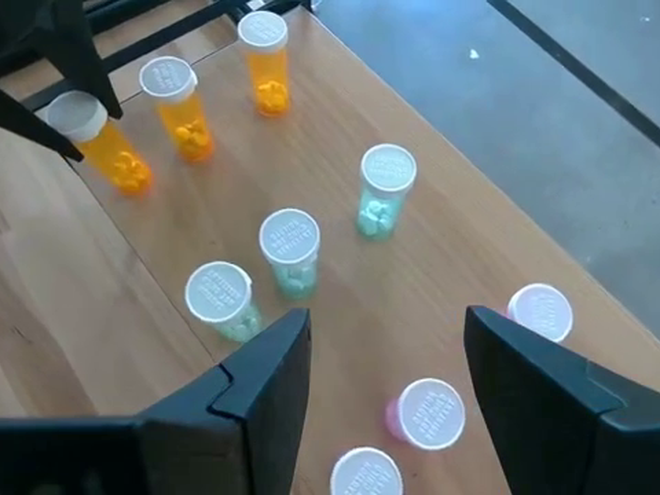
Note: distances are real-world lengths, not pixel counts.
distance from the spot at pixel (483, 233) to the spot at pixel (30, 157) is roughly 17.0 in
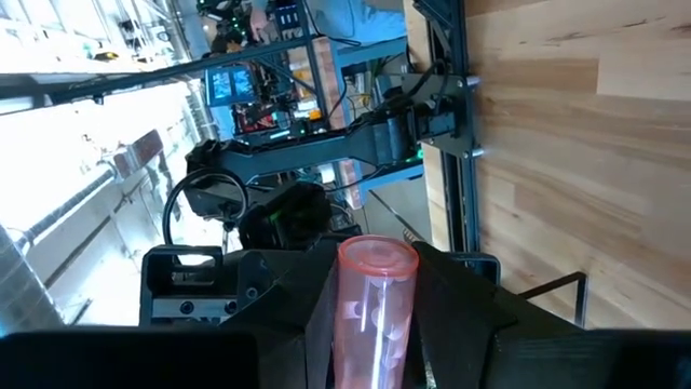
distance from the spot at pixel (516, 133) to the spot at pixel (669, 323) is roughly 9.8 in
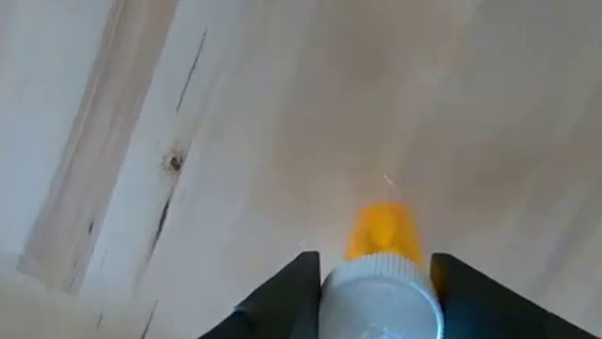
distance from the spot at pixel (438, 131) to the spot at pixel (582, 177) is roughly 2.1 in
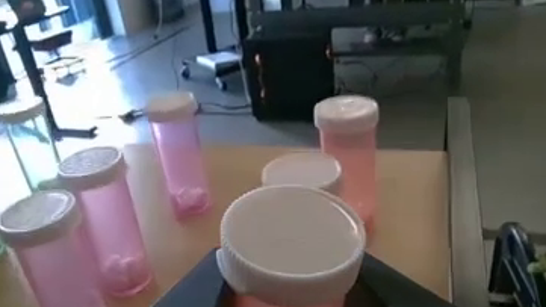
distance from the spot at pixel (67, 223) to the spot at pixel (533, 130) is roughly 105.8 in
